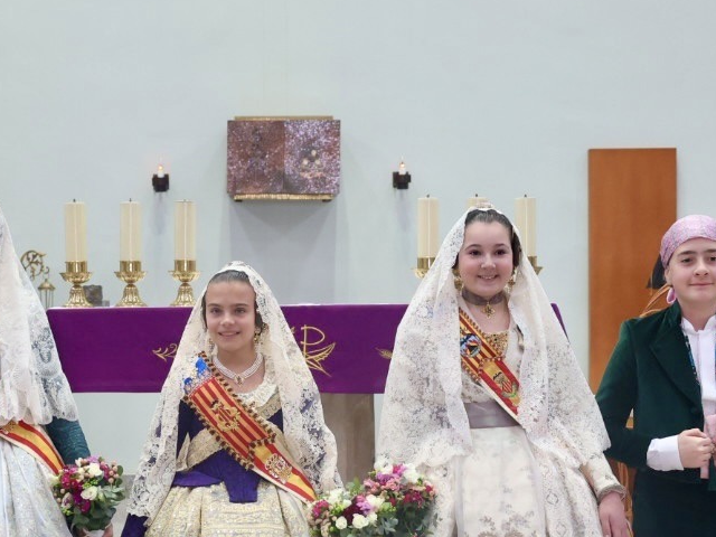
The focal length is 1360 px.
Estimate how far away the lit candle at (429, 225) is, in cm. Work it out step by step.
Edges: (428, 195), (428, 263)
True span ≈ 29.5 cm
Apparent span = 263 − 195 = 68 px
Depth = focal length × true span ÷ apparent span = 1360 × 29.5 ÷ 68 = 590.0 cm
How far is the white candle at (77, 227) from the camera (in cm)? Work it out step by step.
Edges: (74, 200), (76, 262)
True span ≈ 25.6 cm
Apparent span = √((76 − 74)² + (262 − 200)²) = 62 px
Depth = focal length × true span ÷ apparent span = 1360 × 25.6 ÷ 62 = 561.5 cm
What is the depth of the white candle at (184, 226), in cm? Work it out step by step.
Edges: (185, 200), (185, 260)
True span ≈ 25.9 cm
Apparent span = 260 − 200 = 60 px
Depth = focal length × true span ÷ apparent span = 1360 × 25.9 ÷ 60 = 587.1 cm
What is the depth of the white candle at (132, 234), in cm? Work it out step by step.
Edges: (131, 200), (131, 261)
True span ≈ 25.1 cm
Apparent span = 261 − 200 = 61 px
Depth = focal length × true span ÷ apparent span = 1360 × 25.1 ÷ 61 = 559.6 cm
